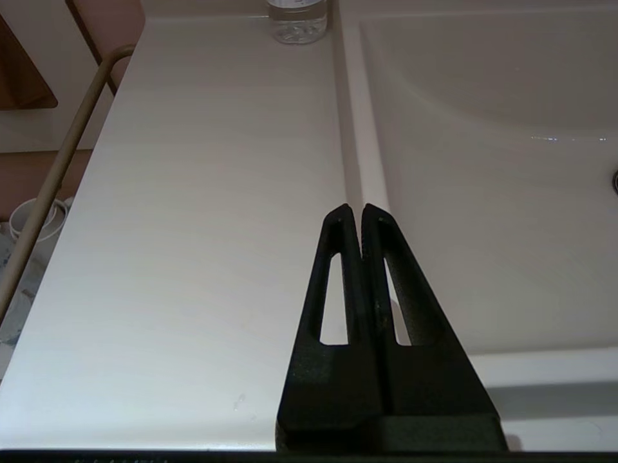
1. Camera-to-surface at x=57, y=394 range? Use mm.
Estimated at 263 mm.
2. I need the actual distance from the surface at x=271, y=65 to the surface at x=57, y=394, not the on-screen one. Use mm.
Just about 379 mm.
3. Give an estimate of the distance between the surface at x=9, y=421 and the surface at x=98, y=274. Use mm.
Best guess: 106 mm.
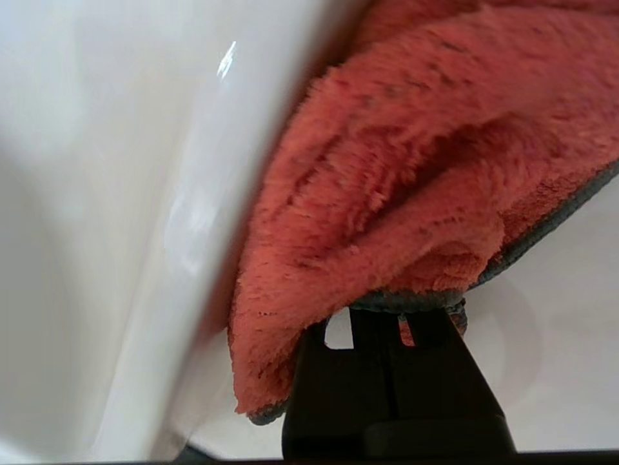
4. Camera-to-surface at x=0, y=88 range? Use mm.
Estimated at 200 mm.
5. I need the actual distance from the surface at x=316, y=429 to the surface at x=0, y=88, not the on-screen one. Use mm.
Just about 218 mm.
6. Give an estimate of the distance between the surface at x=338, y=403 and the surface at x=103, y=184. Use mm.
Best guess: 160 mm.
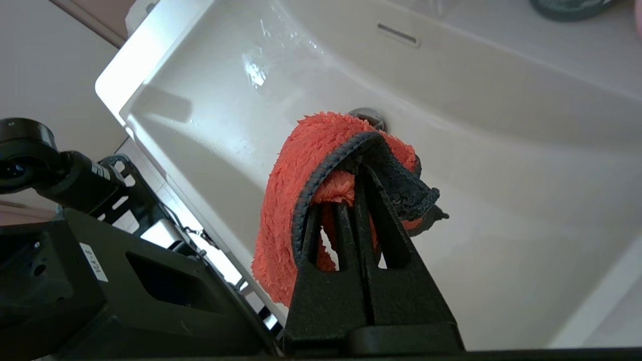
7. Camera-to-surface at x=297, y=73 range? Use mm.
Estimated at 552 mm.
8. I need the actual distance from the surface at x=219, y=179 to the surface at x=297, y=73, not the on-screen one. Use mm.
Just about 228 mm.
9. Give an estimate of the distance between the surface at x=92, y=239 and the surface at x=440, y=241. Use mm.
Best guess: 340 mm.
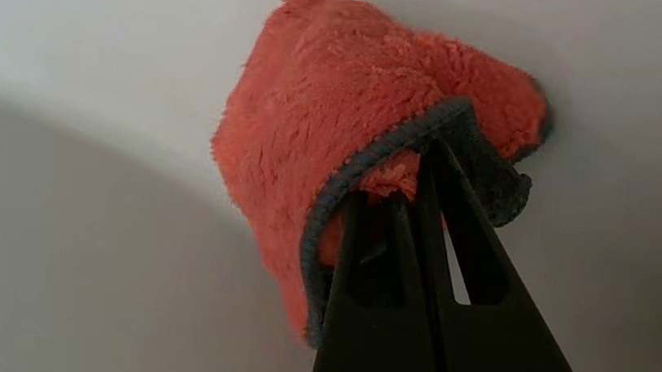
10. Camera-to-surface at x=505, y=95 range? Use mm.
Estimated at 159 mm.
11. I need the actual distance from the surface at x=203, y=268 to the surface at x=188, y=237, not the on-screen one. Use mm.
Just about 19 mm.
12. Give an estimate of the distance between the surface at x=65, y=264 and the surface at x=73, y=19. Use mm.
Best guess: 122 mm.
